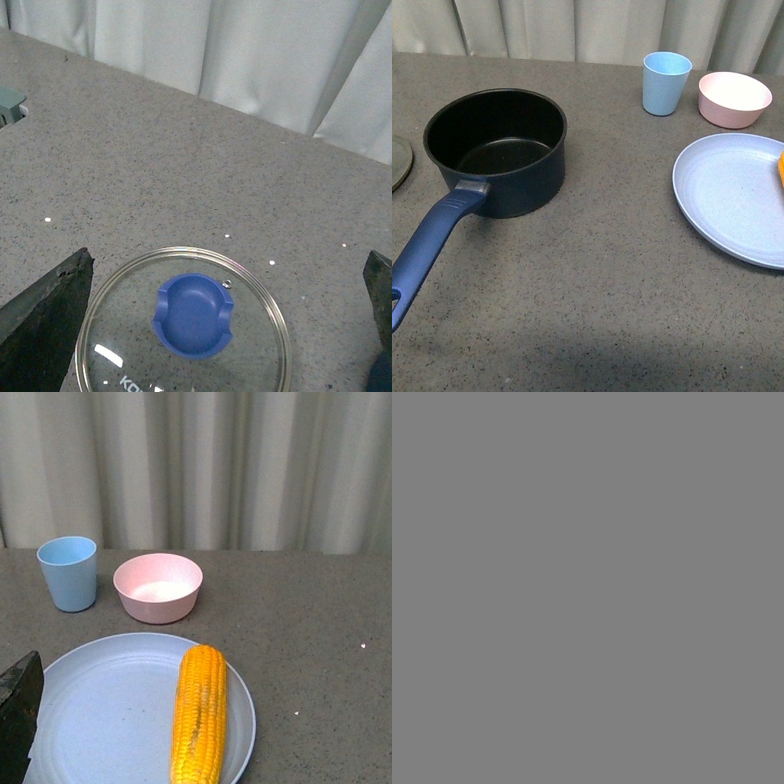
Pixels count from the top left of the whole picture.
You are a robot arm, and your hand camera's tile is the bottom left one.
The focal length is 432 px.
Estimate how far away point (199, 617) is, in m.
0.581
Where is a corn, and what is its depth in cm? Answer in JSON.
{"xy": [196, 723], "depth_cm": 36.9}
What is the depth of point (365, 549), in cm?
75.5
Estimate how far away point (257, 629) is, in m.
0.557
